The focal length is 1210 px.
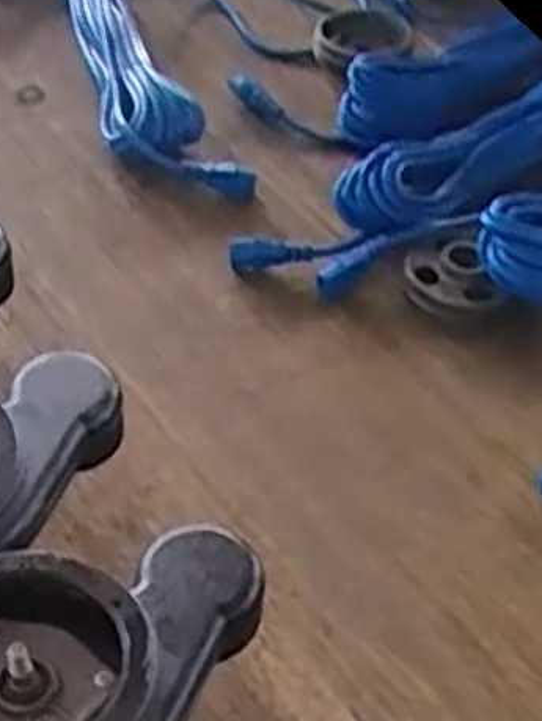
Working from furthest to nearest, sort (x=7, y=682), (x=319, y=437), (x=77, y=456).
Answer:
(x=319, y=437) → (x=77, y=456) → (x=7, y=682)

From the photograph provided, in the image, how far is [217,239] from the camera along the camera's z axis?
102.4cm

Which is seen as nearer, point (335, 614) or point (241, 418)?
point (335, 614)

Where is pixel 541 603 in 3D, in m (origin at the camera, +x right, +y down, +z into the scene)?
(0.169, 0.152, 0.754)

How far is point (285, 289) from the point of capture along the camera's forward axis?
3.194 ft

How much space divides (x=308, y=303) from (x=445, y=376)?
127mm

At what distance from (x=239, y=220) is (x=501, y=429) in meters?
0.302

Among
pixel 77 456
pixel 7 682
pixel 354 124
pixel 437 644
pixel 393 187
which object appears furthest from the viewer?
pixel 354 124

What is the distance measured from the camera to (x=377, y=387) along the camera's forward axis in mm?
900

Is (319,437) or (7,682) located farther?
(319,437)

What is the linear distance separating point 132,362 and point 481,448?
0.860 ft

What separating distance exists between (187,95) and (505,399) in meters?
0.423

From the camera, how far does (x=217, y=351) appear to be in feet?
3.045

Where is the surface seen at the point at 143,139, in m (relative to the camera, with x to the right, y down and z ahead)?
(-0.111, -0.191, 1.082)

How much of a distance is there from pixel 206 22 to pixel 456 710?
0.835 m

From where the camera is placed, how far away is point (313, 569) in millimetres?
767

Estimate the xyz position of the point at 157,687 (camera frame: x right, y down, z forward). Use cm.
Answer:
(-4.5, 13.1, 47.7)

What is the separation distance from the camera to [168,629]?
0.508 meters

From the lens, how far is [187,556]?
1.735ft

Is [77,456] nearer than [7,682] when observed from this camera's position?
No

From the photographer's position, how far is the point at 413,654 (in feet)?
2.368

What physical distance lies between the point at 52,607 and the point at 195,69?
793 millimetres

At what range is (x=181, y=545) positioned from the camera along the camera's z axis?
20.92 inches
